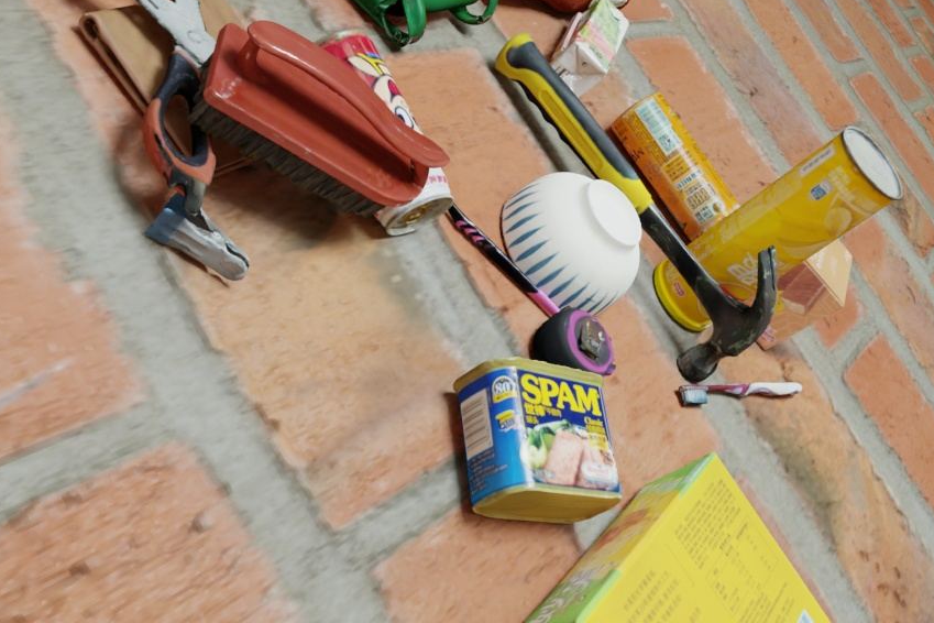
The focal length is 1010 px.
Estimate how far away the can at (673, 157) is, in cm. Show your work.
Endpoints: (631, 106), (715, 224)
Actual span: about 13.7 cm
Span in the image = sqrt((715 - 631)^2 + (224 - 106)^2) = 145 px
Distance from the camera = focal length * actual span / span in the image = 1010 * 13.7 / 145 = 95.4 cm
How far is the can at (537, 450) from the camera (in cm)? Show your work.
Endpoints: (462, 439), (611, 439)
Actual span: about 9.3 cm
Span in the image = 611 - 462 = 149 px
Distance from the camera = focal length * actual span / span in the image = 1010 * 9.3 / 149 = 63.0 cm
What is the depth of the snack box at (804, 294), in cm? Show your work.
Endpoints: (757, 342), (849, 284)
Actual span: about 10.3 cm
Span in the image = sqrt((849 - 757)^2 + (342 - 284)^2) = 109 px
Distance from the camera = focal length * actual span / span in the image = 1010 * 10.3 / 109 = 95.4 cm
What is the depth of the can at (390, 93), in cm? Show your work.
Endpoints: (350, 31), (413, 231)
Actual span: about 14.0 cm
Span in the image = sqrt((413 - 350)^2 + (231 - 31)^2) = 210 px
Distance from the camera = focal length * actual span / span in the image = 1010 * 14.0 / 210 = 67.3 cm
